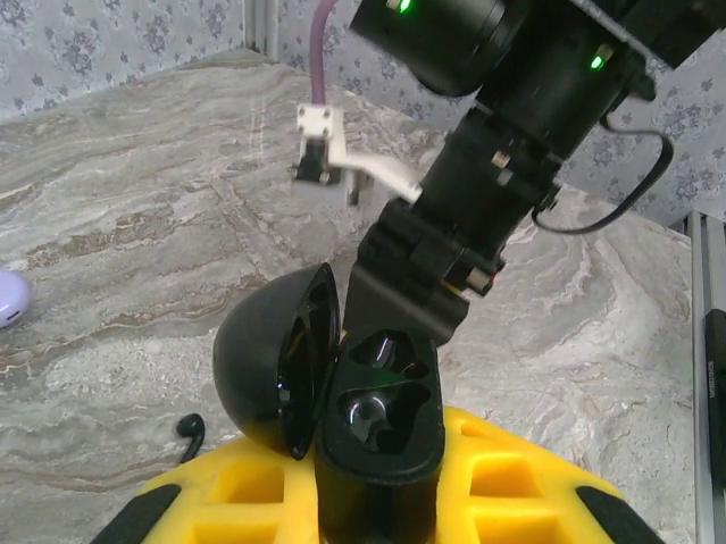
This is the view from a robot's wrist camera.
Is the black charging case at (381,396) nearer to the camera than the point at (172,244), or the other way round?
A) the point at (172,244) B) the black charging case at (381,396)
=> B)
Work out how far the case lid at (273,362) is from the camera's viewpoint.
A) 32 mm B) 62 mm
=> B)
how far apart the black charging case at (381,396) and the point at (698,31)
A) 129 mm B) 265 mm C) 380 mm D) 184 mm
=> D)
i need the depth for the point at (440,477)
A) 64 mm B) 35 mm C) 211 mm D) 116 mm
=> A)
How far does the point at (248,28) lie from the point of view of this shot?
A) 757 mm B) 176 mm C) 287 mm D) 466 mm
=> A)
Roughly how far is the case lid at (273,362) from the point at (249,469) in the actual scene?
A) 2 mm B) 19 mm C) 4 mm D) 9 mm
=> B)
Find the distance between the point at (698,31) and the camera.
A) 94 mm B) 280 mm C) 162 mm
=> C)
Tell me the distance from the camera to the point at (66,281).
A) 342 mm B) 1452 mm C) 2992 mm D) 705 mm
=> A)
